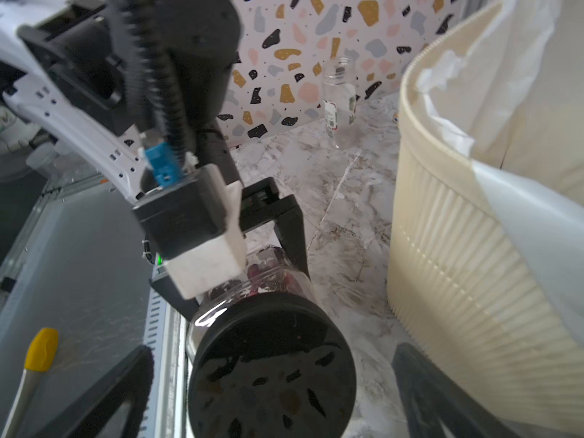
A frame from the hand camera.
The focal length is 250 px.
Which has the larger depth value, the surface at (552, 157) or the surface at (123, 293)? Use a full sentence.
Of the surface at (552, 157) and the surface at (123, 293), the more remote from the camera is the surface at (123, 293).
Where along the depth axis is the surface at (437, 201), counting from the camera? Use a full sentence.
The range from the camera to the surface at (437, 201) is 6.0 inches.
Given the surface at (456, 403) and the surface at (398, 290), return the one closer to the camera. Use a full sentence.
Comparing the surface at (456, 403) and the surface at (398, 290), the smaller distance from the camera belongs to the surface at (456, 403).
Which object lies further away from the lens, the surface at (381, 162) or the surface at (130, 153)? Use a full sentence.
For the surface at (381, 162) versus the surface at (130, 153), the deeper object is the surface at (381, 162).
